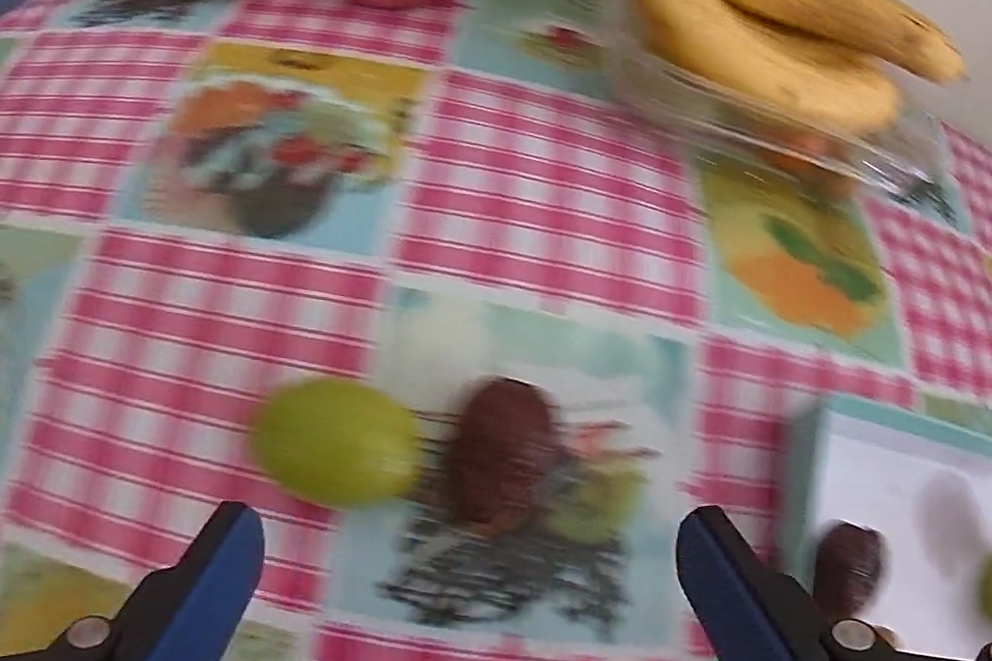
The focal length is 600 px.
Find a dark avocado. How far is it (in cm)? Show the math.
Position in the image: (499, 464)
Edges: (470, 525), (530, 385)
Apparent size = √((530 - 470)² + (525 - 385)²) = 152 px
Real size ≈ 4.7 cm
Depth = focal length × real size / apparent size = 600 × 4.7 / 152 = 18.6 cm
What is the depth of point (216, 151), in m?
0.23
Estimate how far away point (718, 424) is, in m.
0.21
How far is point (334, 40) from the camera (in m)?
0.28
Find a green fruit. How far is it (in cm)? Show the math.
Position in the image: (337, 452)
Edges: (250, 442), (424, 442)
Apparent size = 424 - 250 = 174 px
Real size ≈ 5.1 cm
Depth = focal length × real size / apparent size = 600 × 5.1 / 174 = 17.6 cm
